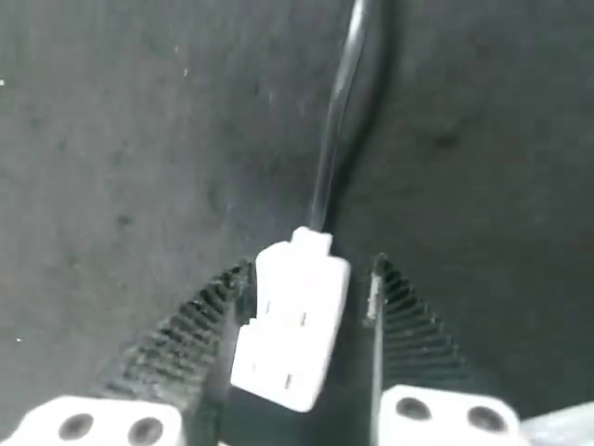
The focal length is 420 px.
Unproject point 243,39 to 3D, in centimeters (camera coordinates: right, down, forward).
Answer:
(-1.7, -6.2, 14.9)

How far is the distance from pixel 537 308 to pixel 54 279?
0.20 metres

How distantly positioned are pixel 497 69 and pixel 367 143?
1.66 inches

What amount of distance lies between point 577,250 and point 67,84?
0.20 meters

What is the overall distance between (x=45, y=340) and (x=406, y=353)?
18.6 centimetres

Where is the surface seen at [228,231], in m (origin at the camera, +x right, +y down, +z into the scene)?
(-0.024, 0.006, 0.160)

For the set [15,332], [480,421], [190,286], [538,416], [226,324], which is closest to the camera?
[480,421]

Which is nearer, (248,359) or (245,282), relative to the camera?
(245,282)

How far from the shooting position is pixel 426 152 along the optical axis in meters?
0.13

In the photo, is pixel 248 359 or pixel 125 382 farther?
pixel 248 359

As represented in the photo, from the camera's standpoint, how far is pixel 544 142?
4.69 inches

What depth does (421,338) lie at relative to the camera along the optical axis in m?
0.10

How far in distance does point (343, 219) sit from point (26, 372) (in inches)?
7.28

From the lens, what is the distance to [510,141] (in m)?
0.12

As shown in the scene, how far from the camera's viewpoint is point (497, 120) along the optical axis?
123 millimetres

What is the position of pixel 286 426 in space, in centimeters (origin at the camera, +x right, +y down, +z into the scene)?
(-0.2, 7.9, 16.0)

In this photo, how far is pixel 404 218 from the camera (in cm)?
13.5

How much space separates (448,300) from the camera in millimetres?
133

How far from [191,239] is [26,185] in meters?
0.09

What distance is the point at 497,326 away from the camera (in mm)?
129

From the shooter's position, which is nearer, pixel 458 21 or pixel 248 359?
pixel 458 21

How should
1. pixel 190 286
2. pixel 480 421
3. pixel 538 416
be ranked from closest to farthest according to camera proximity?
pixel 480 421, pixel 538 416, pixel 190 286

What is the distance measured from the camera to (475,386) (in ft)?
0.27
